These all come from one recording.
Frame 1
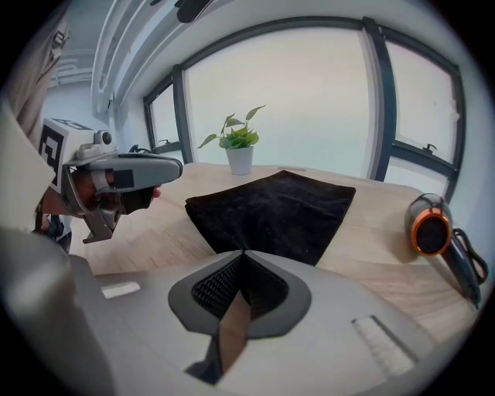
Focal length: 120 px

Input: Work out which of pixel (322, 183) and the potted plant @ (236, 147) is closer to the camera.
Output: pixel (322, 183)
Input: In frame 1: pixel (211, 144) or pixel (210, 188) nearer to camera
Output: pixel (210, 188)
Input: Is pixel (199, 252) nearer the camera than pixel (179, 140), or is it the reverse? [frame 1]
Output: pixel (199, 252)
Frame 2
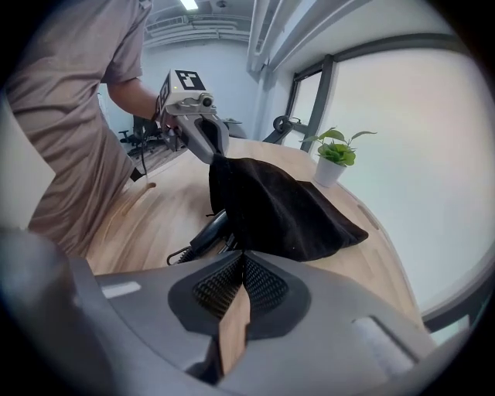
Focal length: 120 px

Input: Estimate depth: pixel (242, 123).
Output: 254.7 centimetres
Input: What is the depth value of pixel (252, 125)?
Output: 256.0 centimetres
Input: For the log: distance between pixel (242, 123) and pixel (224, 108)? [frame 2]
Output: 57.0 centimetres
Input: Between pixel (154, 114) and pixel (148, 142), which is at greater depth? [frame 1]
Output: pixel (148, 142)
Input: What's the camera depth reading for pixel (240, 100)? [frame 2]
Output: 221.2 centimetres
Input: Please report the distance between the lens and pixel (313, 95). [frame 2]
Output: 102.4 centimetres
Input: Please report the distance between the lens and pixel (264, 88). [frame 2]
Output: 191.9 centimetres
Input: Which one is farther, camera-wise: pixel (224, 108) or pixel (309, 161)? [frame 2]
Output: pixel (224, 108)
